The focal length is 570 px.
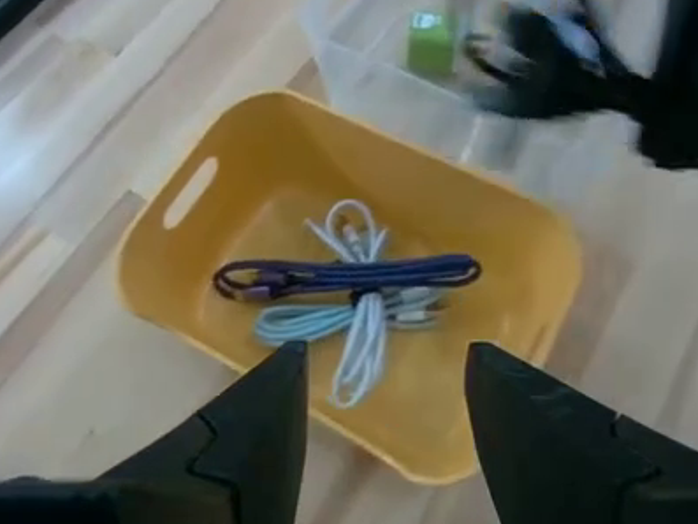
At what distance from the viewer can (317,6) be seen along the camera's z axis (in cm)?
44.1

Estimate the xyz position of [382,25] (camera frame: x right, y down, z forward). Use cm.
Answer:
(2.5, -17.9, 43.2)

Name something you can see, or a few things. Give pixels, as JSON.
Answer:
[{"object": "white cord", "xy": [359, 326]}, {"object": "purple cord", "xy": [350, 275]}]

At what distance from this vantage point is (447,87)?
410mm

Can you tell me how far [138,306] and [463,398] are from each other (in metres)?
0.18

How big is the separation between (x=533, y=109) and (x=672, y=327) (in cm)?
20.3

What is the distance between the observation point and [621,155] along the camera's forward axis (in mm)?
385

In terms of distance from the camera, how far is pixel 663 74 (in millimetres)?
197

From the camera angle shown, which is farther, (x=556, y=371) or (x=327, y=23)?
(x=327, y=23)

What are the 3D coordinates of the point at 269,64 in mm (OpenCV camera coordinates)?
(-59, -146, 421)

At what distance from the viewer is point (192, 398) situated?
331mm

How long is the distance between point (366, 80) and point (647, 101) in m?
0.24

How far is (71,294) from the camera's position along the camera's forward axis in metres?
0.36

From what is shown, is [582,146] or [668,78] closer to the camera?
[668,78]

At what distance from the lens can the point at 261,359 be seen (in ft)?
1.11

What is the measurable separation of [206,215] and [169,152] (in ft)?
0.28

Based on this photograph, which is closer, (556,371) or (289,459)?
(289,459)

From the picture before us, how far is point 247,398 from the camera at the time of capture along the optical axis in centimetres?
7.9
